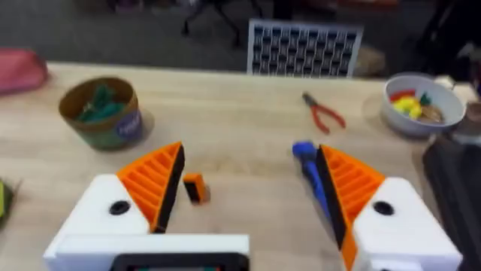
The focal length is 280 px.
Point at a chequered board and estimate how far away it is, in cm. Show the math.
Location: (302, 49)
Edges: (248, 46), (357, 53)
Apparent size = √((357 − 248)² + (53 − 46)²) = 109 px
True size ≈ 62.9 cm
Distance = focal length × true size / apparent size = 280 × 62.9 / 109 = 161.6 cm
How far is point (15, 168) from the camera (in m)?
0.536
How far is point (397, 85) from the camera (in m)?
0.606
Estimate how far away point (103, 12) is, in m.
3.030
